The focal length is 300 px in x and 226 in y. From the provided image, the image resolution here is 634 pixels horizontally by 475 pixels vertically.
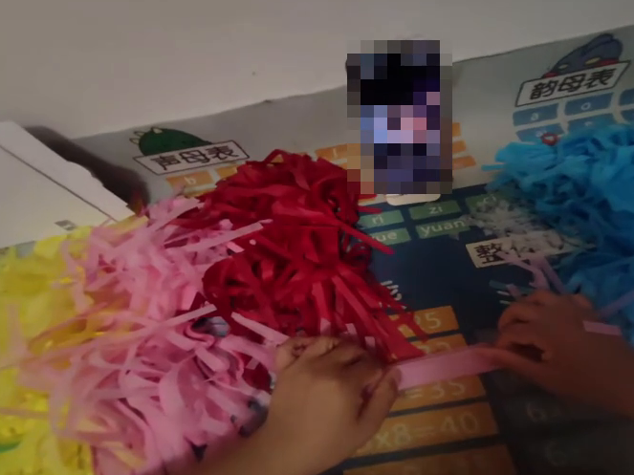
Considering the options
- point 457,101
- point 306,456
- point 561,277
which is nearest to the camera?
point 306,456

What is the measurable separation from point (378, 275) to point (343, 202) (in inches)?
5.06

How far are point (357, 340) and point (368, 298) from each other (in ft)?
0.179

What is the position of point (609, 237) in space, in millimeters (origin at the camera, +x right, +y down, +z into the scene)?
(297, -2, 254)

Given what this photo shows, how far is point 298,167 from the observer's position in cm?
38.5

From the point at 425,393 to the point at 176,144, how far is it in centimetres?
45.4

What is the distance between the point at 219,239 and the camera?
364mm

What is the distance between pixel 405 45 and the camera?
26.6 centimetres

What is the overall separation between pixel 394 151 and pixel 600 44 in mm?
257

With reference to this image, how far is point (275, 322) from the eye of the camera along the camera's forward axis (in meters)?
0.311

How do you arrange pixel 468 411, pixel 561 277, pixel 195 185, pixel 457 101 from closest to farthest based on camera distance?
pixel 468 411 < pixel 561 277 < pixel 457 101 < pixel 195 185

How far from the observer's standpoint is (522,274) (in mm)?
275

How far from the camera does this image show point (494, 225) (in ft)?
1.007

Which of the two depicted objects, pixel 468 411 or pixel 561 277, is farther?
pixel 561 277

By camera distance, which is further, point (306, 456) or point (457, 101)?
point (457, 101)

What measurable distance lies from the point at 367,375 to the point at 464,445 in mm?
117

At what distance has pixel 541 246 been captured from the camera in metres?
0.282

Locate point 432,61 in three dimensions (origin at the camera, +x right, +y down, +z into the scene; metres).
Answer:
(0.099, -0.199, 0.256)

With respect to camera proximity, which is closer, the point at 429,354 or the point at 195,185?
the point at 429,354

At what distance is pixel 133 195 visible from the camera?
0.488 meters

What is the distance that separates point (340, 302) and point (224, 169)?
0.298 metres

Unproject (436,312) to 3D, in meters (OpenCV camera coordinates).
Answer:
(0.120, 0.101, 0.281)

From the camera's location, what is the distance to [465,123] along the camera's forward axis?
38.8 centimetres
